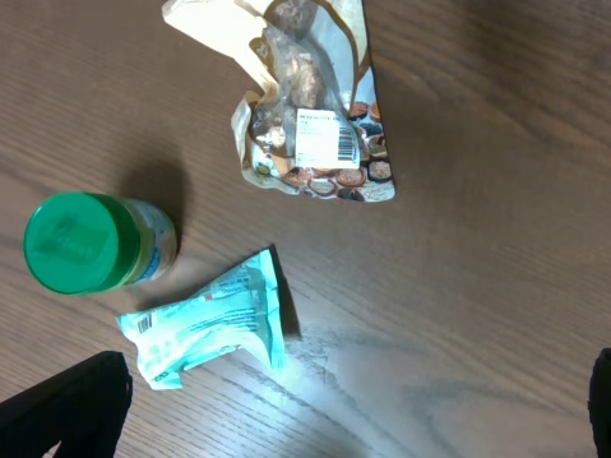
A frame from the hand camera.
How wide does the green-lidded jar at (100, 244) measure? Tell me briefly.
=> In reality, the green-lidded jar at (100, 244) is 6.1 centimetres wide.
Where along the depth axis is the green-lidded jar at (100, 244), counting from the camera? Use a full sentence.
=> The image puts the green-lidded jar at (100, 244) at a depth of 25.5 centimetres.
